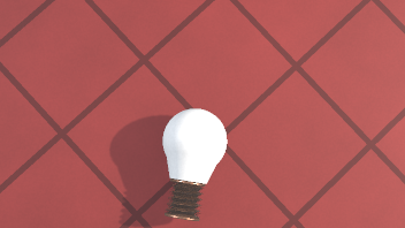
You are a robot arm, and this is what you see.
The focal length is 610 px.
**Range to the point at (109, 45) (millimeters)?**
247 mm.

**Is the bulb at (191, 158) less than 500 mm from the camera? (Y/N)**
Y.

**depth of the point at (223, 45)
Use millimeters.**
Its depth is about 248 mm.

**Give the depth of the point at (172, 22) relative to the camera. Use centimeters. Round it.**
It's 25 cm away.

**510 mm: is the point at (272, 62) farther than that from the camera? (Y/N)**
N.

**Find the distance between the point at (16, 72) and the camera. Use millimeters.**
I'd estimate 245 mm.

